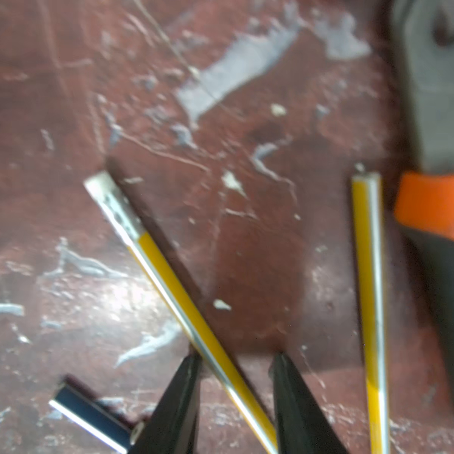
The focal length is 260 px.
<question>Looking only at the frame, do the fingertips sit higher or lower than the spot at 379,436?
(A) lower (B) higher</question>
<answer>B</answer>
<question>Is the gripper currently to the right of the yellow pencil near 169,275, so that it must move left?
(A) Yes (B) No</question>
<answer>A</answer>
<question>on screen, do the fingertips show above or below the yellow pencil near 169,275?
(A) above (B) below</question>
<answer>B</answer>
